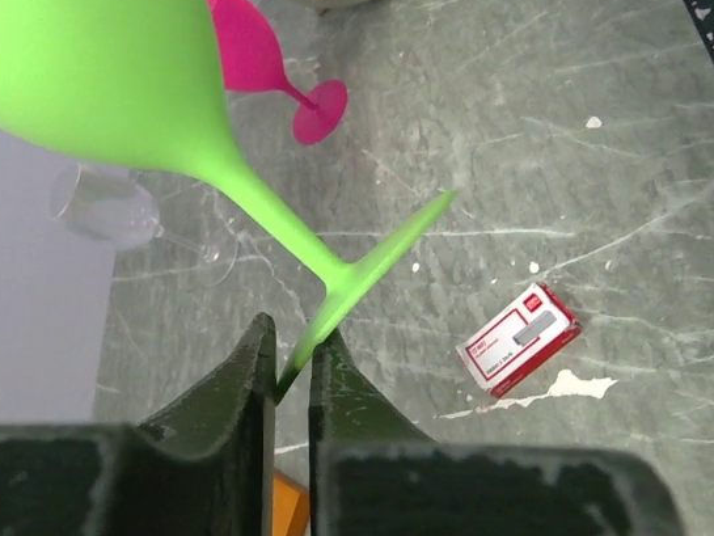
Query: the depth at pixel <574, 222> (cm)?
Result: 37.5
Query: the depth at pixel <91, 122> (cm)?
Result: 12.3
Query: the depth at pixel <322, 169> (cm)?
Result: 55.4
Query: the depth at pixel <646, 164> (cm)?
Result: 35.8
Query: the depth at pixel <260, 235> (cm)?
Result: 58.6
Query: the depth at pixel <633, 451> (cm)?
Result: 31.0
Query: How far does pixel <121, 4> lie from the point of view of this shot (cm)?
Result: 11.4
